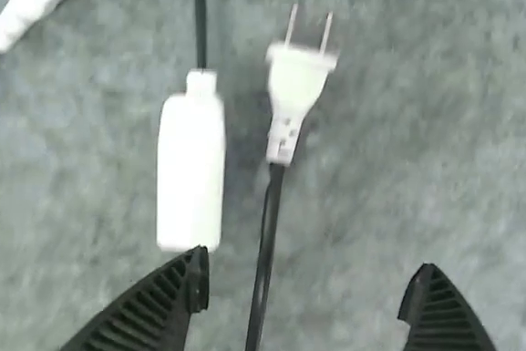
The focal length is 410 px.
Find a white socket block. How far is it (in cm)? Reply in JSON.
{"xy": [190, 170], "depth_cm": 14.3}
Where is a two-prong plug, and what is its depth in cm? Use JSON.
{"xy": [298, 71], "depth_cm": 15.2}
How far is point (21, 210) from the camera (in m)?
0.162
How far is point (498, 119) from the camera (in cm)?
17.3
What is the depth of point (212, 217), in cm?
14.7
